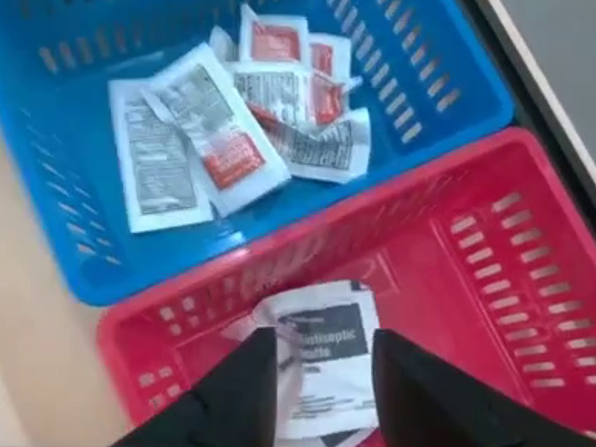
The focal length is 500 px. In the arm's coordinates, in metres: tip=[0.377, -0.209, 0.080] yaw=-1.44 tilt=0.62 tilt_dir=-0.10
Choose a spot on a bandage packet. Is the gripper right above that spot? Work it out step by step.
Bandage packet: pixel (193, 97)
Where the gripper would land: (269, 364)
Error right in the image ≈ -0.034 m
Error up in the image ≈ 0.102 m
Image right, in the arm's axes = (cos(yaw), sin(yaw)) = (cos(-1.44), sin(-1.44)) = (0.130, -0.991)
Image up, in the arm's axes = (-sin(yaw), cos(yaw)) = (0.991, 0.130)
Move = error right · image right + error up · image up = -0.034 · (0.130, -0.991) + 0.102 · (0.991, 0.130) = (0.097, 0.047) m
Target = tip + move = (0.377, -0.209) + (0.097, 0.047) = (0.474, -0.162) m
Distance to move = √(0.097² + 0.047²) = 0.108 m
Lined up (within 0.02 m)? 0.108 ≥ 0.02, so no
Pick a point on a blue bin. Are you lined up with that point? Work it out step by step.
Blue bin: pixel (56, 37)
Where the gripper would land: (269, 364)
Error right in the image ≈ -0.083 m
Error up in the image ≈ 0.113 m
Image right, in the arm's axes = (cos(yaw), sin(yaw)) = (cos(-1.44), sin(-1.44)) = (0.130, -0.991)
Image up, in the arm's axes = (-sin(yaw), cos(yaw)) = (0.991, 0.130)
Move = error right · image right + error up · image up = -0.083 · (0.130, -0.991) + 0.113 · (0.991, 0.130) = (0.101, 0.097) m
Target = tip + move = (0.377, -0.209) + (0.101, 0.097) = (0.478, -0.112) m
Distance to move = √(0.101² + 0.097²) = 0.140 m
Lined up (within 0.02 m)? 0.140 ≥ 0.02, so no
